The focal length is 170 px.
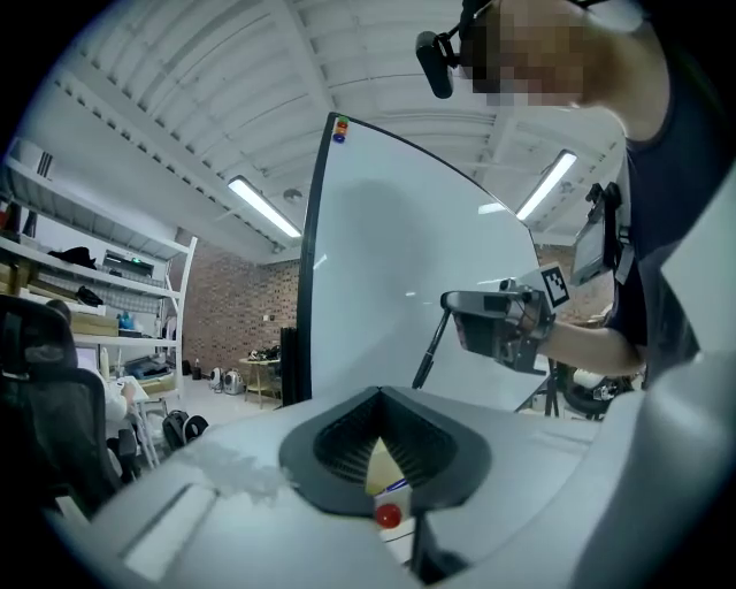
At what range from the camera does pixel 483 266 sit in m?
0.447

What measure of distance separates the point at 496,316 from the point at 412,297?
147mm

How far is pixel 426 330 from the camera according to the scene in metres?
0.311

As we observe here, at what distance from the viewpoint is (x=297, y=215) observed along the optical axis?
7.486 feet

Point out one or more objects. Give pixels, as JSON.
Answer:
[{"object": "red knob", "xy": [389, 519]}, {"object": "box", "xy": [383, 463]}, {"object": "marker", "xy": [432, 352]}]

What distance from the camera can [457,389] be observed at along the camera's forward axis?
320 mm

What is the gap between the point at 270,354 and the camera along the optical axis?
9.557 feet

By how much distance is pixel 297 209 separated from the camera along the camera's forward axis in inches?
85.61

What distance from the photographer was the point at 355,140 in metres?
0.335

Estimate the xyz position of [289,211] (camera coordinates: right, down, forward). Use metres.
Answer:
(-1.182, -1.232, 2.167)

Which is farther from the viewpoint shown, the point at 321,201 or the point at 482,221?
the point at 482,221

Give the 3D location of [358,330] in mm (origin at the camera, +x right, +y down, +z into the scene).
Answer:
(-22, 49, 256)

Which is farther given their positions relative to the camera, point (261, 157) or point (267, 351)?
point (267, 351)

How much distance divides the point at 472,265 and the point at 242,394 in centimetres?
403.5

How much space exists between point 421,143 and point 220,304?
4330mm

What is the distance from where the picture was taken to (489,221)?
21.03 inches

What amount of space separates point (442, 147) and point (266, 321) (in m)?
3.913

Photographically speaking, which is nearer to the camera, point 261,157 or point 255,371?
point 261,157
